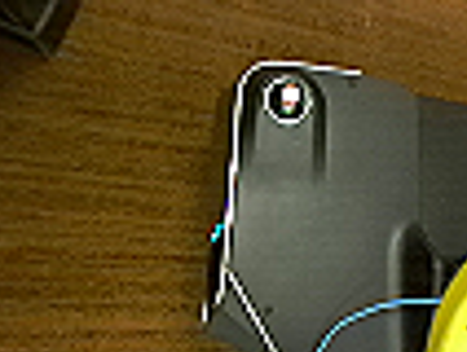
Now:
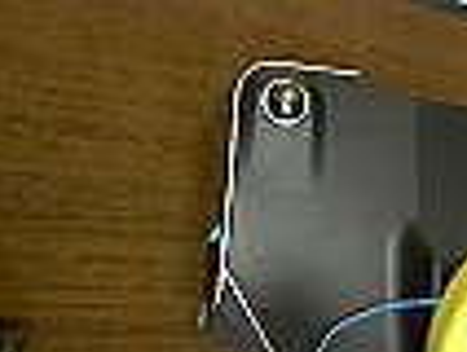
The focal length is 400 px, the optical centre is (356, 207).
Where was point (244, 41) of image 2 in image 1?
[254, 41]
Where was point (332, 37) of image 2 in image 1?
[340, 37]
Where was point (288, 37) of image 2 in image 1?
[297, 37]
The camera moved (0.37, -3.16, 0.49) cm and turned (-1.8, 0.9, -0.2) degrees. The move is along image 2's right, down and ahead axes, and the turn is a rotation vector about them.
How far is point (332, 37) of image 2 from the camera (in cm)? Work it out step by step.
Same point in image 1: (340, 37)
Lens distortion: small
With the camera's turn undone = (340, 37) rotated by (1.8, -0.9, 0.2) degrees = (334, 22)
Shift in y = 22 - 37 = -15 px
Pixels from centre = 22 - 207 = -185 px
Depth = (focal length · move down - pixels from centre · move ahead) / shift = (400 · (-3.16) - (-185) · 0.49) / (-15) = (-1264 - (-90.65)) / (-15) = -1173.35 / (-15) = 78.2 cm
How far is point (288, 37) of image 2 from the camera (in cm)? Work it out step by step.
Same point in image 1: (297, 37)
Lens distortion: small
With the camera's turn undone = (297, 37) rotated by (1.8, -0.9, 0.2) degrees = (290, 21)
Shift in y = 21 - 37 = -16 px
Pixels from centre = 21 - 207 = -186 px
Depth = (focal length · move down - pixels from centre · move ahead) / shift = (400 · (-3.16) - (-186) · 0.49) / (-16) = (-1264 - (-91.14)) / (-16) = -1172.86 / (-16) = 73.3 cm
